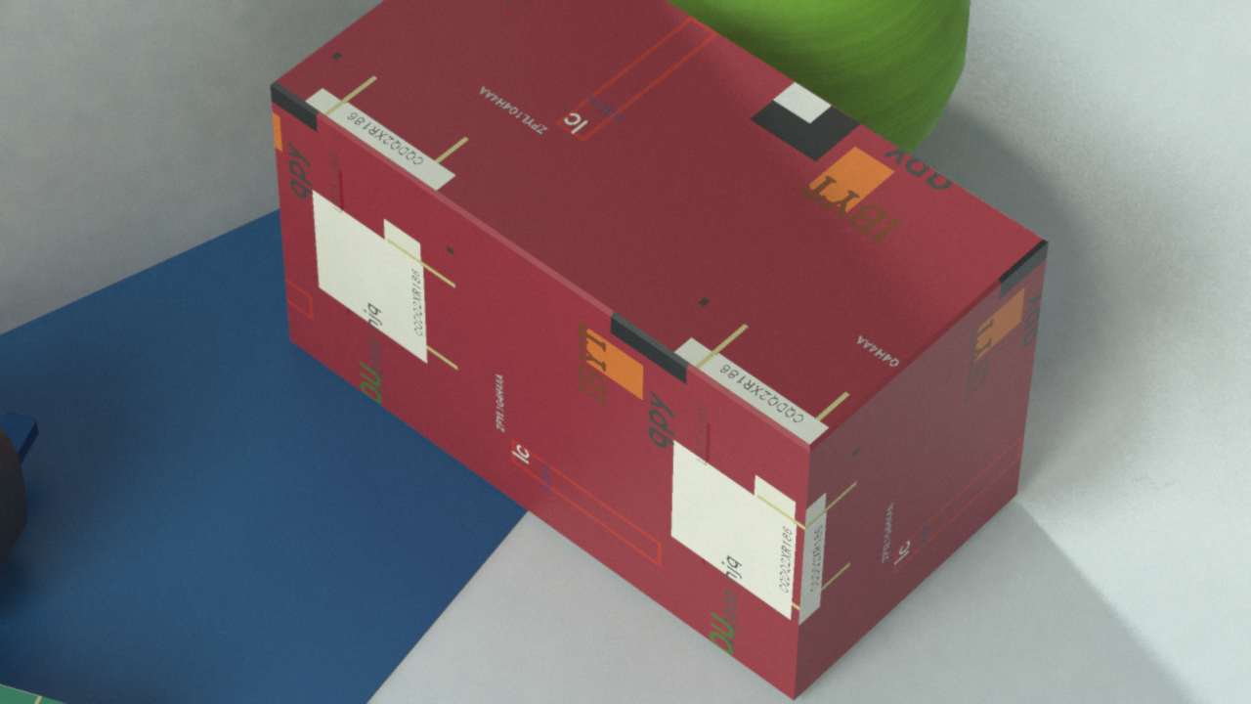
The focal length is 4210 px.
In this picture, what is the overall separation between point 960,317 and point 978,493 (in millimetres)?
60

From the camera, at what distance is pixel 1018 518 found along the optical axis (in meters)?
0.79

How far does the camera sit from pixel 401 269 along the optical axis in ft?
2.53

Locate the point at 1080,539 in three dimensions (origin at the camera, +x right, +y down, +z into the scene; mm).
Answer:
(85, 35, 789)

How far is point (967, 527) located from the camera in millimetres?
783

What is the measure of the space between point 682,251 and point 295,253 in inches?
3.65

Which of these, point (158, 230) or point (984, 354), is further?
point (158, 230)

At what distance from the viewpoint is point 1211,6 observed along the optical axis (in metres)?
0.88

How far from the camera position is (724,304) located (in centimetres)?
72.9

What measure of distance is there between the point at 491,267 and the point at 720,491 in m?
0.06

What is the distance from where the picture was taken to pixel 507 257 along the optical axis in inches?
29.17

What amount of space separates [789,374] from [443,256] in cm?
7.5

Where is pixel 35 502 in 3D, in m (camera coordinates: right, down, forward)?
(-0.111, 0.028, 0.792)

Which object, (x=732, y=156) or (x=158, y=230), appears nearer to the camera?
(x=732, y=156)

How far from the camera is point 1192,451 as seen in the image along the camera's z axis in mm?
803

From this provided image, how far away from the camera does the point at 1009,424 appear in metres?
0.77

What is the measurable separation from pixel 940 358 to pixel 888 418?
0.047ft

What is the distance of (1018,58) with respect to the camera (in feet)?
2.86

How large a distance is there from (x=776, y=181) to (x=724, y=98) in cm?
2.2

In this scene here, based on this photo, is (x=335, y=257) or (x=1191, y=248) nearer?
(x=335, y=257)

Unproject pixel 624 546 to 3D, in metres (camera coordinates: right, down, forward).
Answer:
(0.000, 0.036, 0.773)
